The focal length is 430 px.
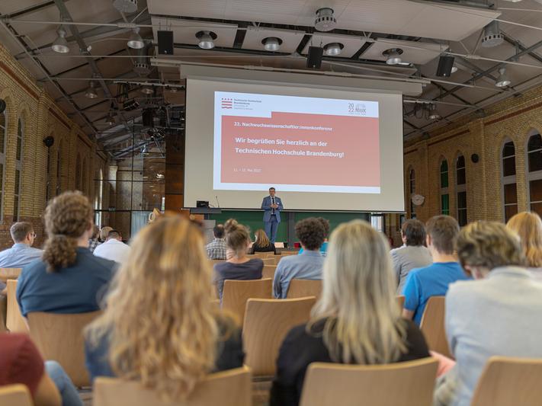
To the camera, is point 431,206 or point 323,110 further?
point 431,206

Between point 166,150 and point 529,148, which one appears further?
point 166,150

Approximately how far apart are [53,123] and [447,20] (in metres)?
10.5

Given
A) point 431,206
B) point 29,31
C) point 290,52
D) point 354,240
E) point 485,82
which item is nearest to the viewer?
point 354,240

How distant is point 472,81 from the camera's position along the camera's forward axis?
39.0 feet

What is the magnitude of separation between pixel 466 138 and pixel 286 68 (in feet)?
25.5

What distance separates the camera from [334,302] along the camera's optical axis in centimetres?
135

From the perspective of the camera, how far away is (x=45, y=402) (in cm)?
123

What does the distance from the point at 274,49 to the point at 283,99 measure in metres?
1.09

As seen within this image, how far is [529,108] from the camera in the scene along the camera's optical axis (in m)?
11.9

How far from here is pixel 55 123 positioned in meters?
12.4

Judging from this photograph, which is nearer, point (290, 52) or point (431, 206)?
point (290, 52)

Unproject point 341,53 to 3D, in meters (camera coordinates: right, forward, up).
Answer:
(1.67, 10.12, 3.52)

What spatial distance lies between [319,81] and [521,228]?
8.00m

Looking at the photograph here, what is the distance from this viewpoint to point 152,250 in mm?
1110

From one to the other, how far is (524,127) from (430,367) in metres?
13.0

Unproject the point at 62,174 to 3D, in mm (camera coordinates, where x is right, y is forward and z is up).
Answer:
(-6563, 13361, 889)

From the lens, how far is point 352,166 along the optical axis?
9.78 m

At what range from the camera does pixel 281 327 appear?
2.37m

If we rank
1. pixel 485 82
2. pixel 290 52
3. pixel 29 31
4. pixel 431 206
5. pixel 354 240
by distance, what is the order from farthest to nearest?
pixel 431 206
pixel 485 82
pixel 290 52
pixel 29 31
pixel 354 240

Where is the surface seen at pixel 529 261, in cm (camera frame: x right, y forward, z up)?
(149, 251, -34)

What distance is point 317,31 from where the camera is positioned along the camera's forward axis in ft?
29.5

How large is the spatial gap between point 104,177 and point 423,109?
44.2 ft
